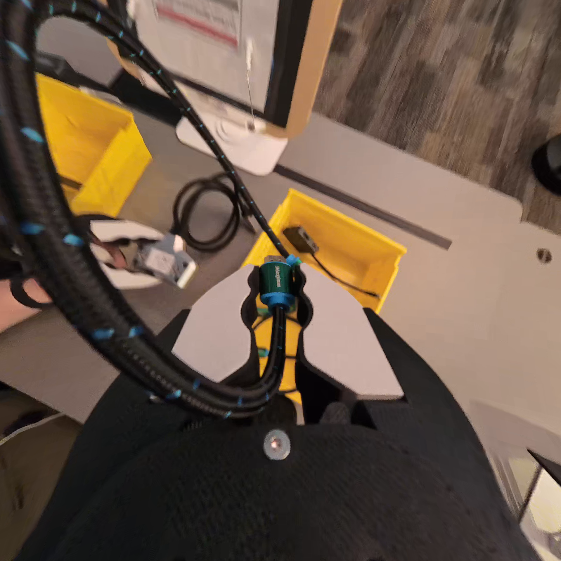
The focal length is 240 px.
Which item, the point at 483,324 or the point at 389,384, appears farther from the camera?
the point at 483,324

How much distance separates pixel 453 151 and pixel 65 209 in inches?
72.43

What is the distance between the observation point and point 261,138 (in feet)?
1.69

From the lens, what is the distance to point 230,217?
0.46 metres

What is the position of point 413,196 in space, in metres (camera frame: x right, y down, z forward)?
(0.285, -0.180, 0.506)

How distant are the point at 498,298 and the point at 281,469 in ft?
2.07

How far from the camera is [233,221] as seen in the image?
0.47 metres

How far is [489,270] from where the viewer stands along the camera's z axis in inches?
19.01

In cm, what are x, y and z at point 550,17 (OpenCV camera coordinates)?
(185.0, -180.0, 161.2)

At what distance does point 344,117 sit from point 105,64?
1246mm

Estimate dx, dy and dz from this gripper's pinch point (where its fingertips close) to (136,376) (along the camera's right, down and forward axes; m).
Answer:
(-0.025, 0.025, -0.101)

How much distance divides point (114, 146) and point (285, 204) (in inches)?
11.83

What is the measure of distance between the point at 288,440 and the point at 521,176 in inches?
78.41

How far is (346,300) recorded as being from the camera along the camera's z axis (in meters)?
0.10

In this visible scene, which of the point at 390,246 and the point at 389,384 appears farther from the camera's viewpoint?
the point at 390,246

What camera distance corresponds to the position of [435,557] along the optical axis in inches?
1.45

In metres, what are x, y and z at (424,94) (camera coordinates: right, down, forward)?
(0.881, -1.139, 1.443)

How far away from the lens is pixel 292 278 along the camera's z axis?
13.4 centimetres

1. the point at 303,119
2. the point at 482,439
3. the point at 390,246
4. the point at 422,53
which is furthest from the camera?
the point at 422,53

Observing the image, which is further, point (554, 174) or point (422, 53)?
point (422, 53)

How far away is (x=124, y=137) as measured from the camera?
40.2 cm

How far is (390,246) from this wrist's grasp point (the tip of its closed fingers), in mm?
296

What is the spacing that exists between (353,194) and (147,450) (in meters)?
0.54

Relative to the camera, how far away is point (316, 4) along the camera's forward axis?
9.88 inches

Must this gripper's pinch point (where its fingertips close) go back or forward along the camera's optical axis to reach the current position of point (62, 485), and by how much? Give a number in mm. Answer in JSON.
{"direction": "back", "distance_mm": 97}

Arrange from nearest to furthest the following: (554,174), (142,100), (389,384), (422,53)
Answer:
(389,384)
(142,100)
(554,174)
(422,53)

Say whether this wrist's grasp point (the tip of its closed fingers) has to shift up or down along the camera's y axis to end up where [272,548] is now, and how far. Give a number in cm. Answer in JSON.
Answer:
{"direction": "down", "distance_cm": 5.0}
